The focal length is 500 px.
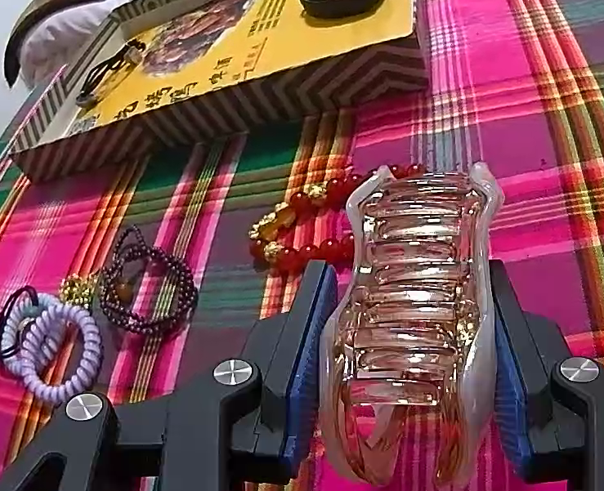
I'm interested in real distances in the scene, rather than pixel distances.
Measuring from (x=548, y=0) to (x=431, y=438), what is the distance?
0.266 metres

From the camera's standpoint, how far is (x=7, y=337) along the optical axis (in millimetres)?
261

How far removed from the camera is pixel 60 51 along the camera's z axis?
2.681 feet

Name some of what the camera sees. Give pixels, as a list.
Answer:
- red bead bracelet (314, 221)

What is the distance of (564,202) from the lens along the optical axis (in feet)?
0.590

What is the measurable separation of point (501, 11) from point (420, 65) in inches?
3.42

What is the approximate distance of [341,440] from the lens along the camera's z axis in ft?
0.307

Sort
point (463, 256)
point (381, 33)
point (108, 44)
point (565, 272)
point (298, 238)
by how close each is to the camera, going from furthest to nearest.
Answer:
point (108, 44) → point (381, 33) → point (298, 238) → point (565, 272) → point (463, 256)

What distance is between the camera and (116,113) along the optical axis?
1.243 feet

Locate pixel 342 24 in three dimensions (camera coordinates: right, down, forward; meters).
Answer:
(0.025, -0.151, 0.323)

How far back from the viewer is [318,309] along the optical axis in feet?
0.334

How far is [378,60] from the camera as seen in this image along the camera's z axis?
0.241 meters

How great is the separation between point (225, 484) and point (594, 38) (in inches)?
10.78

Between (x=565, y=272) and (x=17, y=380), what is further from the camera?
(x=17, y=380)

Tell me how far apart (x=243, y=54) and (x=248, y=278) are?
0.647ft

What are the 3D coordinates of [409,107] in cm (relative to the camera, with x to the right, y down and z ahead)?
(5.6, -7.1, 25.0)

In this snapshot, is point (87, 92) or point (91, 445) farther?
point (87, 92)

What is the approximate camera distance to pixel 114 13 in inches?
18.66
